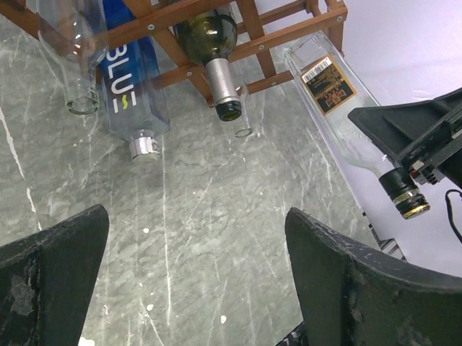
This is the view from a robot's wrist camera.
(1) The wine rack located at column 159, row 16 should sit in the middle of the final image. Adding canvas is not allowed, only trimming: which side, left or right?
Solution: right
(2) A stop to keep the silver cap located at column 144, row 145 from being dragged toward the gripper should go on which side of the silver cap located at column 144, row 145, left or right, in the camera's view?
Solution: right
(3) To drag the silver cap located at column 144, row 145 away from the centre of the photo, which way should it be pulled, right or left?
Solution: left
